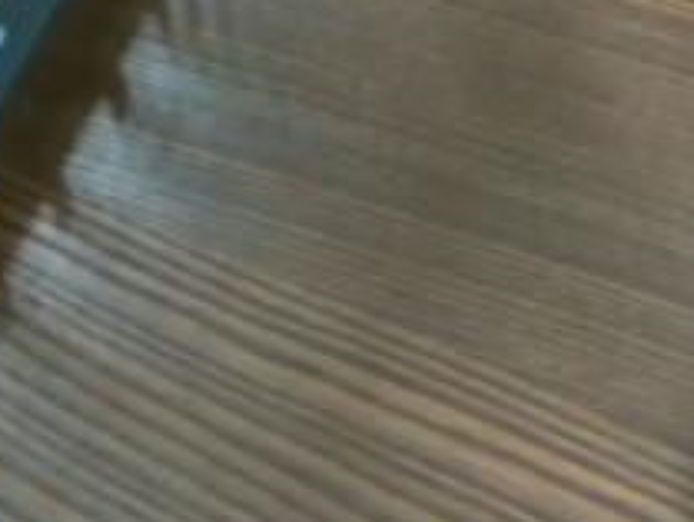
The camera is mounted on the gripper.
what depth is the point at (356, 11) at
33.1 cm
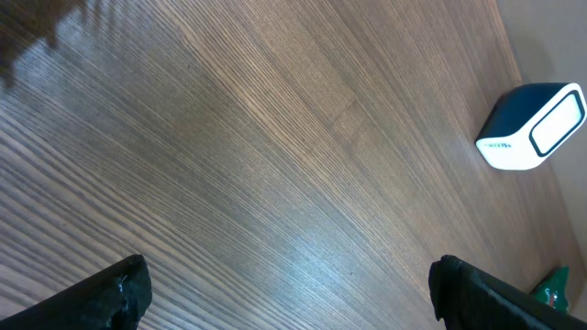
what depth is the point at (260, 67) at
27.5 cm
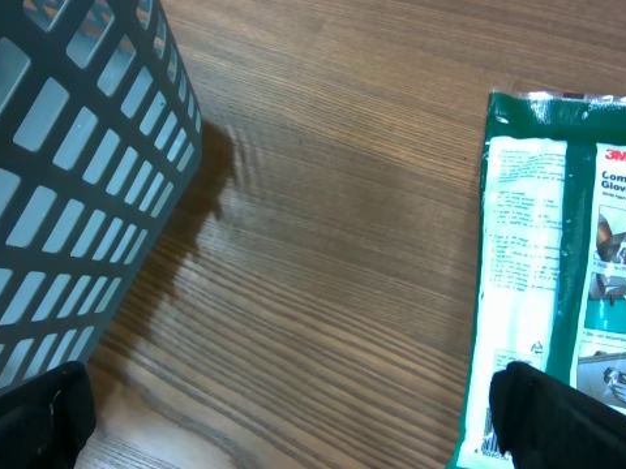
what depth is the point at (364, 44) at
35.7 cm
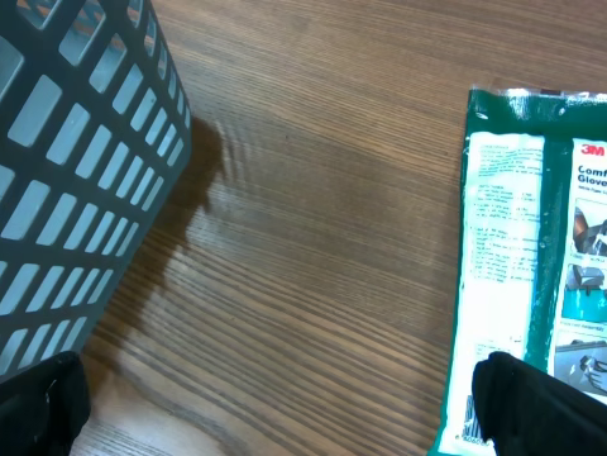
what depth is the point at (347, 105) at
34.6 cm
